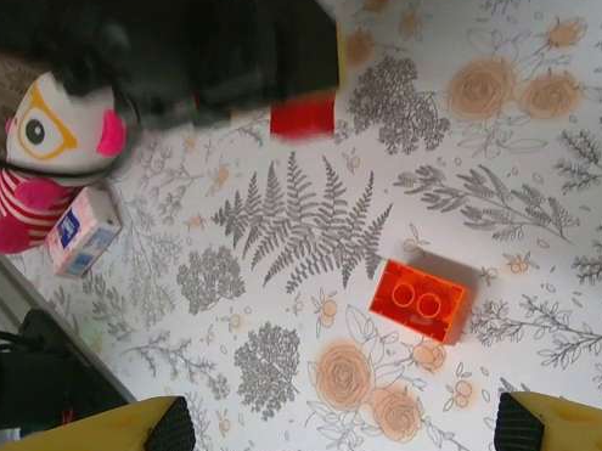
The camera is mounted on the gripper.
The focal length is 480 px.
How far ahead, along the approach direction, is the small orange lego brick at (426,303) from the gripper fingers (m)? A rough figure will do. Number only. 0.14
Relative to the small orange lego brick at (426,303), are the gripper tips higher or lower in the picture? lower
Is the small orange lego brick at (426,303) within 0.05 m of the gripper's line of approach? no
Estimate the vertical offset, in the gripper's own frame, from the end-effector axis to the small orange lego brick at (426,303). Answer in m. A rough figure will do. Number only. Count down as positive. 0.07
